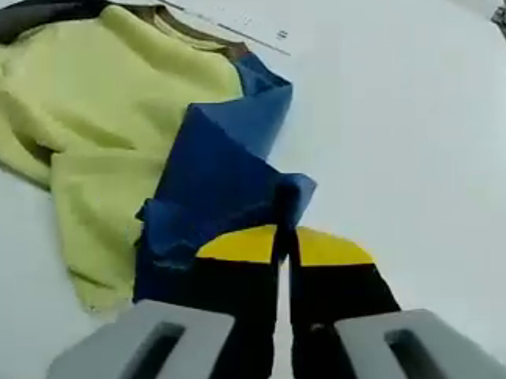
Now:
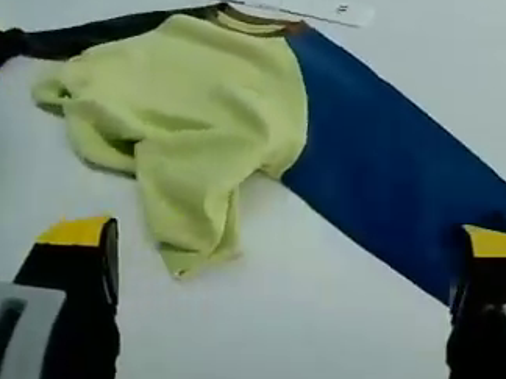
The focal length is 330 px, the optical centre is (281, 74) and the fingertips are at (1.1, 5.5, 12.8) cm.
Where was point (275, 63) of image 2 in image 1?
[214, 85]
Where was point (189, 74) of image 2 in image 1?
[120, 81]
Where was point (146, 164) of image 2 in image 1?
[62, 179]
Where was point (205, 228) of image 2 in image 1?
[121, 264]
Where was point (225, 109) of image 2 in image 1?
[154, 131]
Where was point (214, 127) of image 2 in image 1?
[141, 149]
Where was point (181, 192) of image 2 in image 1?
[99, 218]
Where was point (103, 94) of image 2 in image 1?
[25, 88]
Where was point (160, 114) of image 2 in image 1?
[83, 123]
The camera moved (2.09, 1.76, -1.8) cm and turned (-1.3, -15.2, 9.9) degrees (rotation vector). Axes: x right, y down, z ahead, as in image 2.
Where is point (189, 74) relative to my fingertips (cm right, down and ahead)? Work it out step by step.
Same point in image 1: (120, 81)
Lens distortion: too large to triangulate
Depth ≈ 34.2 cm
Right of the camera ≈ -9.8 cm
Down from the camera ≈ 0.0 cm
From the fingertips = (right, down, depth) - fingertips = (-9.8, 0.0, 34.2) - (1.1, 5.5, 12.8) = (-10.9, -5.5, 21.4) cm
Is that point where the fingertips would close? no
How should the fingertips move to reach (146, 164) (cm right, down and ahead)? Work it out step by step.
Same point in image 1: (62, 179)
Lens distortion: too large to triangulate
Depth ≈ 22.5 cm
Right of the camera ≈ -10.1 cm
Down from the camera ≈ 6.8 cm
From the fingertips = (right, down, depth) - fingertips = (-10.1, 6.8, 22.5) - (1.1, 5.5, 12.8) = (-11.2, 1.3, 9.7) cm
Is that point where the fingertips would close? no
